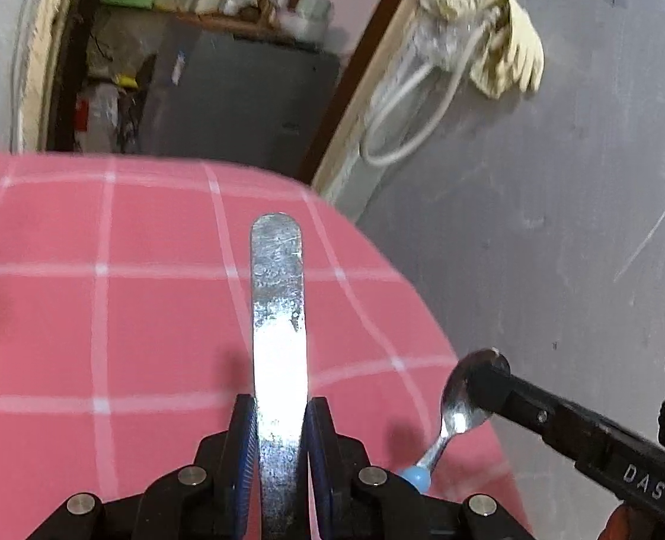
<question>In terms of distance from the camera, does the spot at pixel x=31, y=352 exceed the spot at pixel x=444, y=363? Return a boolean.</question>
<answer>false</answer>
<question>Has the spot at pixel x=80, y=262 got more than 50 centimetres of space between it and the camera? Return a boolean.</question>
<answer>false</answer>
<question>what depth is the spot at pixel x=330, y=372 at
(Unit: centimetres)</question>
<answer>The spot at pixel x=330, y=372 sits 25 centimetres from the camera.</answer>
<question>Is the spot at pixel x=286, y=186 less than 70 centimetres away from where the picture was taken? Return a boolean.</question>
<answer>true</answer>
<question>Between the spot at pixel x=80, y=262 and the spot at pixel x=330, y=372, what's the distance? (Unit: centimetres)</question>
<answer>Taking depth into account, the spot at pixel x=80, y=262 and the spot at pixel x=330, y=372 are 20 centimetres apart.</answer>
